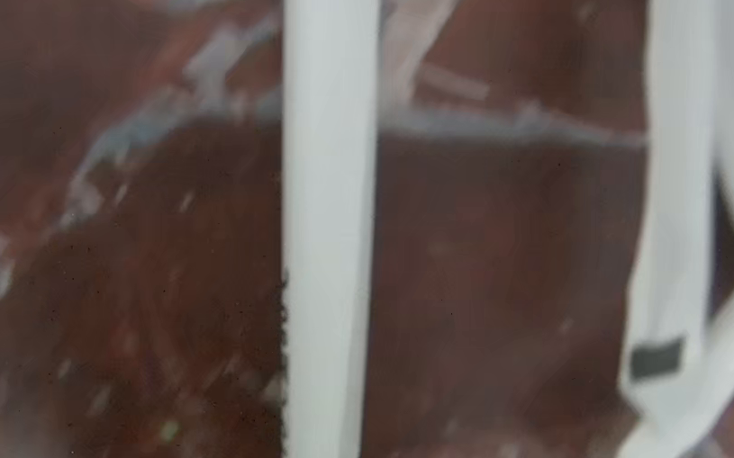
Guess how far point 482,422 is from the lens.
10 cm

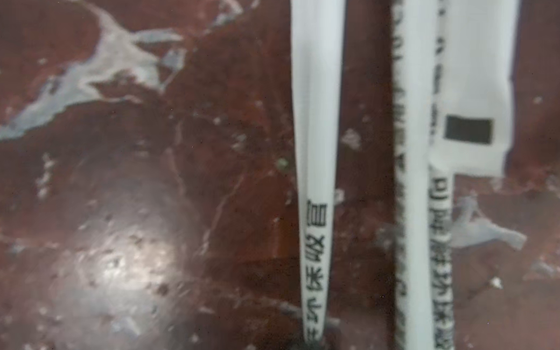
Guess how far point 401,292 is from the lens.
9 cm

